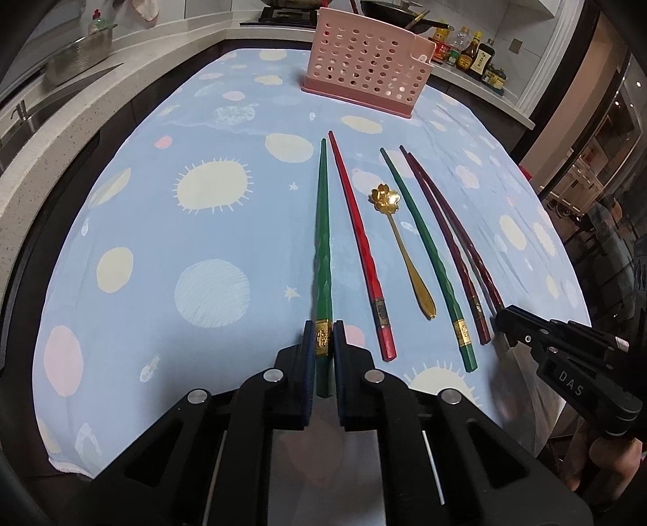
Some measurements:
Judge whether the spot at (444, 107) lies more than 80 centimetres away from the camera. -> no
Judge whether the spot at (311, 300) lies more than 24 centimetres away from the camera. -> no
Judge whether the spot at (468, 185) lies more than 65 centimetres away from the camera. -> no
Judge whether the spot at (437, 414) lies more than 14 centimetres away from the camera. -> no
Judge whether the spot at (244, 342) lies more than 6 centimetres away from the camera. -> yes
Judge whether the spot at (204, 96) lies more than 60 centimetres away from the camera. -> no
